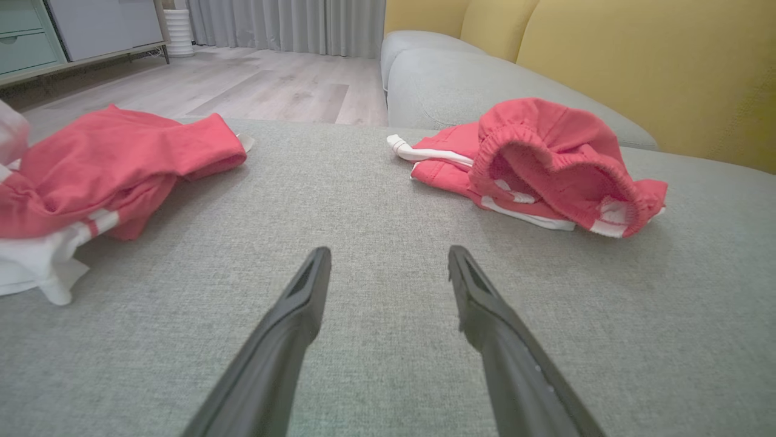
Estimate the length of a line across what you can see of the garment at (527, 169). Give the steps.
Physical size ≈ 8.3 cm
Endpoints: (514, 217), (546, 100)
Size in pixels = √((546 − 514)² + (217 − 100)²) = 121 px
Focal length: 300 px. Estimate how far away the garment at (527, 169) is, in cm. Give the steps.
Distance from the camera = focal length × physical size / size in pixels = 300 × 8.3 / 121 = 20.6 cm
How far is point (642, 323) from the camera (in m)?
0.167
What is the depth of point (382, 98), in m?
1.966
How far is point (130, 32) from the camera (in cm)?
186.1
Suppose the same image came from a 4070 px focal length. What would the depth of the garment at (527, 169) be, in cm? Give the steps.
Distance from the camera = focal length × physical size / size in pixels = 4070 × 8.3 / 121 = 279.2 cm
